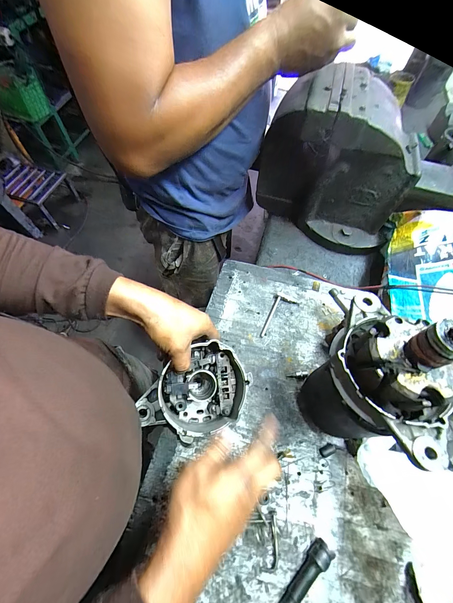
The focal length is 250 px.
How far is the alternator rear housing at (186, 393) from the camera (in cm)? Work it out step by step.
Edges: (142, 428), (235, 353)
Physical span across the line of sight ≈ 17.5 cm
Span in the image = √((235 - 142)² + (428 - 353)²) = 119 px
Depth = focal length · physical span / span in the image = 250 · 17.5 / 119 = 36.8 cm
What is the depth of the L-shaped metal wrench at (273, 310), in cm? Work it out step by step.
Edges: (259, 336), (297, 301)
Physical span across the line of sight ≈ 9.9 cm
Span in the image = √((297 - 259)² + (336 - 301)²) = 52 px
Depth = focal length · physical span / span in the image = 250 · 9.9 / 52 = 47.6 cm
